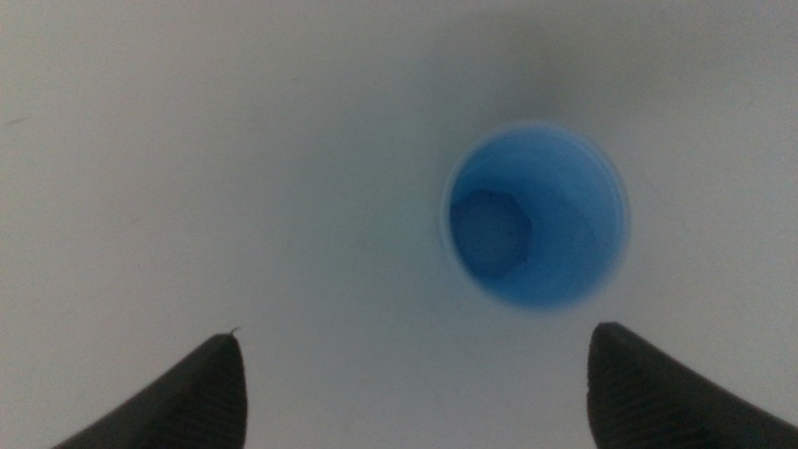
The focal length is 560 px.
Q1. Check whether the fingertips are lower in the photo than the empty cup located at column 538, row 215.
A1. yes

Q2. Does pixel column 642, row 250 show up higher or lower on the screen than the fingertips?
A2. higher

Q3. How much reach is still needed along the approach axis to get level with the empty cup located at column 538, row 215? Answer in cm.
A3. approximately 15.4 centimeters

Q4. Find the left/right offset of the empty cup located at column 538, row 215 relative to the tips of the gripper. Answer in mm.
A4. right: 63 millimeters

